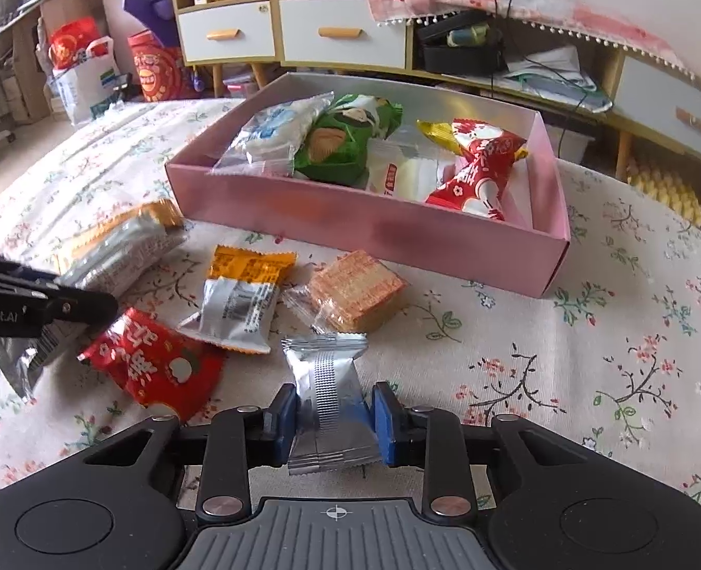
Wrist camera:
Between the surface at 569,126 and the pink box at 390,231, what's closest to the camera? the pink box at 390,231
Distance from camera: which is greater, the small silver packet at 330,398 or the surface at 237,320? the surface at 237,320
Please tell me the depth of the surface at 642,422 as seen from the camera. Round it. roughly 15 centimeters
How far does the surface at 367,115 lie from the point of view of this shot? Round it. roughly 27 centimeters
